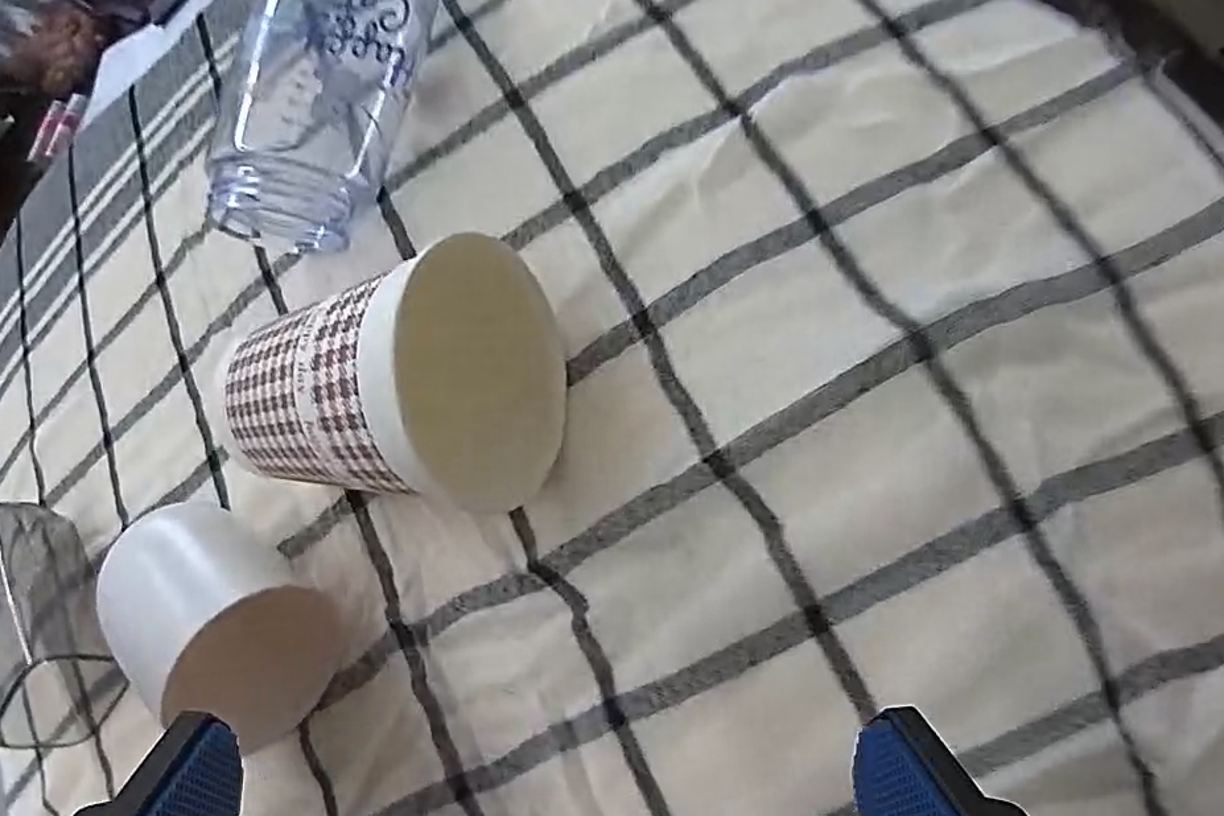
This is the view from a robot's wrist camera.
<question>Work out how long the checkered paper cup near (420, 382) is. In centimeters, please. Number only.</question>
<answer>9.3</answer>
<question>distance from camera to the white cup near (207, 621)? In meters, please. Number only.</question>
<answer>0.204</answer>
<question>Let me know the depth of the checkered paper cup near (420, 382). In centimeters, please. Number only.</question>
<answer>18.5</answer>
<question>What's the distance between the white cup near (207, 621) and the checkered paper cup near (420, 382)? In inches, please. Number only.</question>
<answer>3.5</answer>
